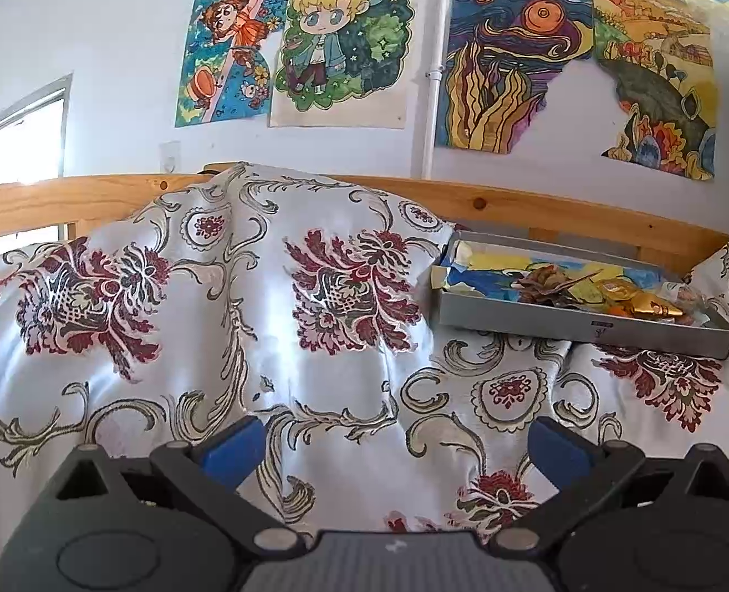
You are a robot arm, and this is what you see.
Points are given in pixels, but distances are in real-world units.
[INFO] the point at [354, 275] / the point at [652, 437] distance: 32.9 centimeters
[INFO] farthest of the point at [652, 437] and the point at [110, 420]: the point at [652, 437]
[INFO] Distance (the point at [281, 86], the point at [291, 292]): 52.9 centimeters
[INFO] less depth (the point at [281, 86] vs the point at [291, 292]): the point at [291, 292]
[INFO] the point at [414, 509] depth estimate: 23.2 centimeters
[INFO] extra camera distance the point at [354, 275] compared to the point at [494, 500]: 18.7 centimeters
